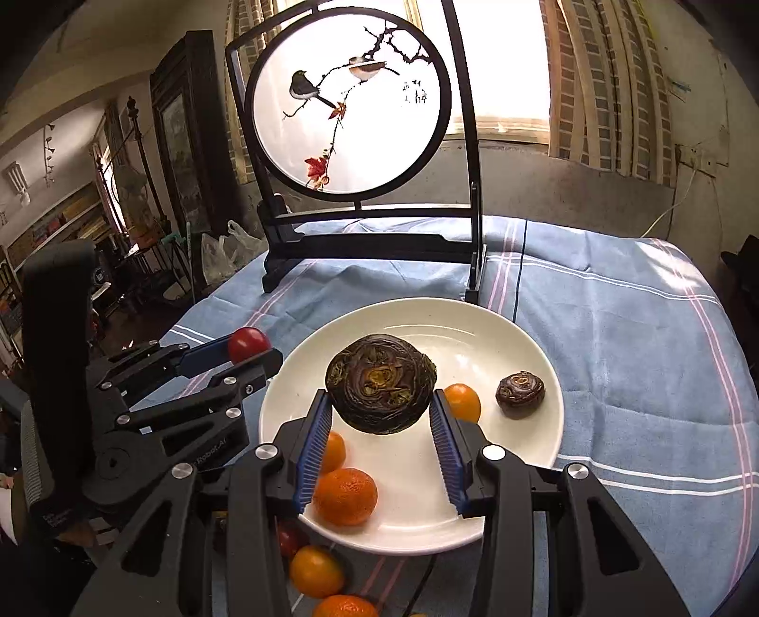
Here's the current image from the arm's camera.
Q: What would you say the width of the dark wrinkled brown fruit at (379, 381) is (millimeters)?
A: About 41 mm
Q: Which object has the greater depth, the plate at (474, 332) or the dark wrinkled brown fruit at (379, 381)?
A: The plate
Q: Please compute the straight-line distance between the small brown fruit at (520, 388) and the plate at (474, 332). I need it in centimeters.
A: About 9.2 cm
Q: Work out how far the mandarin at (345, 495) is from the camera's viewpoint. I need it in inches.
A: About 6.4 in
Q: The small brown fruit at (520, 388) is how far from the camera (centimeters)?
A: About 21.3 cm
